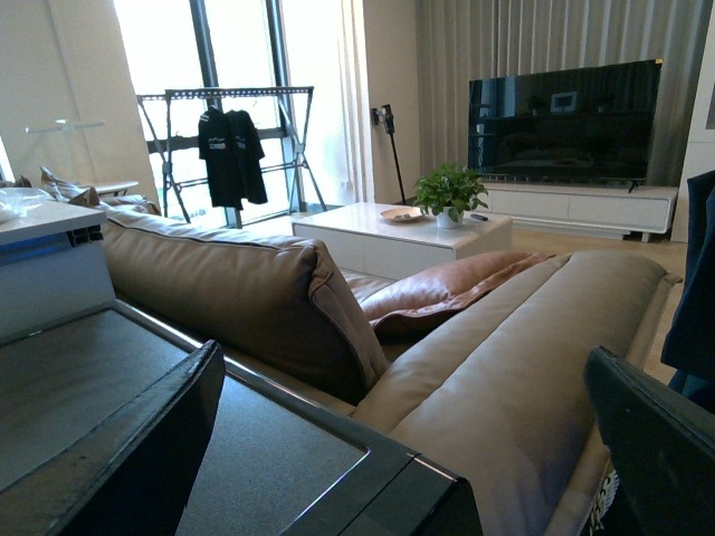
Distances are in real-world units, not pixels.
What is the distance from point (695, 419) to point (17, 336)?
2.007 ft

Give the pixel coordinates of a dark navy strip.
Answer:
(695,280)

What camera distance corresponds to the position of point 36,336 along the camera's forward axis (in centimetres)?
50.3

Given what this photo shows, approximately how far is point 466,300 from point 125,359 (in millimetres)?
634

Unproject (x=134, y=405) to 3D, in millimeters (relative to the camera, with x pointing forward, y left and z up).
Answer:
(75, 38, -22)

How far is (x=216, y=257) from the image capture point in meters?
0.680

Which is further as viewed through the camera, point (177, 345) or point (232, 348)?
point (232, 348)

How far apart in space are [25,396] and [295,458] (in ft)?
0.893

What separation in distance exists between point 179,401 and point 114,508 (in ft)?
0.063

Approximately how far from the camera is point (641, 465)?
3.23 inches

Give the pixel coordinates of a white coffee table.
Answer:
(391,229)

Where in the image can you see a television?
(564, 117)

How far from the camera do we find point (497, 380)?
0.568m

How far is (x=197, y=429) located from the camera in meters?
0.084

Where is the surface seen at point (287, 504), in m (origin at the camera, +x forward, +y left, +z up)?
(0.262, 0.041, -0.136)

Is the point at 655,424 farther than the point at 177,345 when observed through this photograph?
No

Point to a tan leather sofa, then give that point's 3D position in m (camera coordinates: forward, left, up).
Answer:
(503, 370), at (0.591, -0.194, -0.127)

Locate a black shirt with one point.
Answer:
(227, 153)

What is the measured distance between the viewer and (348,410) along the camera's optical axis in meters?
0.593

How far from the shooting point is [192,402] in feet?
0.270

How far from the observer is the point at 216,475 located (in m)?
0.287

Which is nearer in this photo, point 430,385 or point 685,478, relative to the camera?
point 685,478
